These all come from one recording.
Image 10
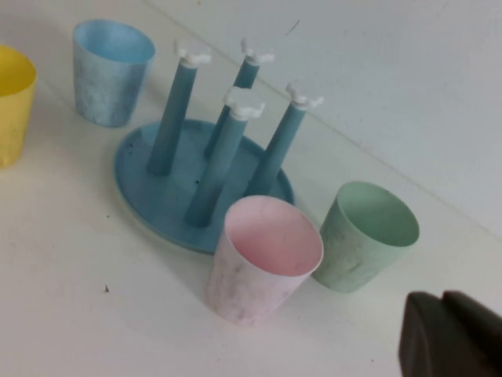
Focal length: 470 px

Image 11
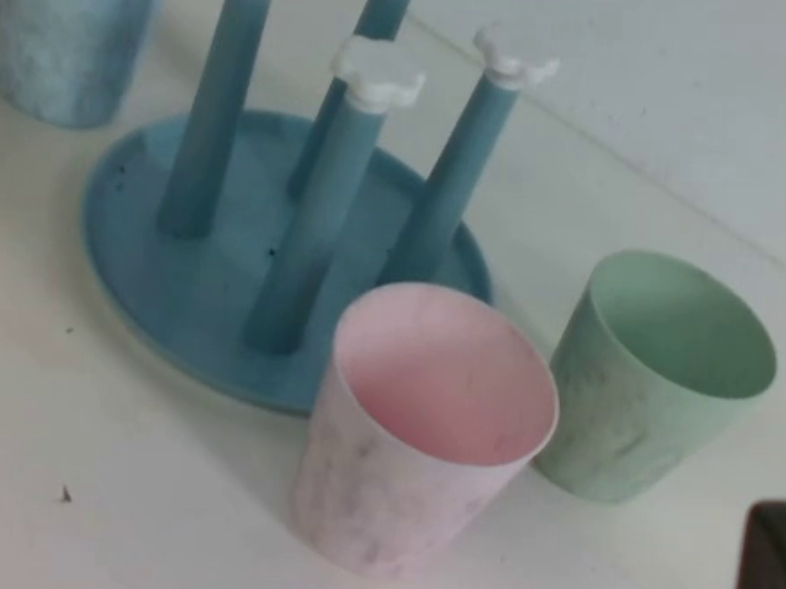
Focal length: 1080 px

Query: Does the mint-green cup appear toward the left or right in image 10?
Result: right
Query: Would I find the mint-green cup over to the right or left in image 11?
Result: right
